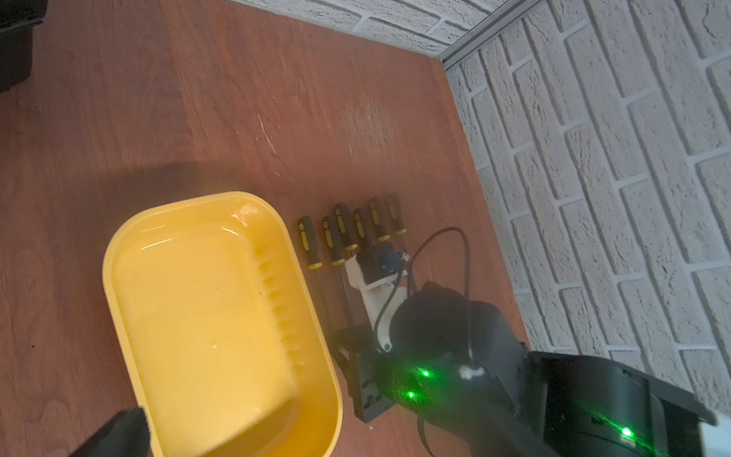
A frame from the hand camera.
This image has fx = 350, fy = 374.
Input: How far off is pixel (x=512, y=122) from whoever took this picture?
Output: ~77.1 centimeters
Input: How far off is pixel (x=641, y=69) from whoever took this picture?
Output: ~63.3 centimeters
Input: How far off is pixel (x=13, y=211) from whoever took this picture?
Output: ~24.3 centimeters
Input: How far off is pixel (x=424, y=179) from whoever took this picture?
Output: ~63.8 centimeters
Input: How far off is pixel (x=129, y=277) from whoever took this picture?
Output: ~28.6 centimeters
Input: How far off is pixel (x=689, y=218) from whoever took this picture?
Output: ~62.0 centimeters
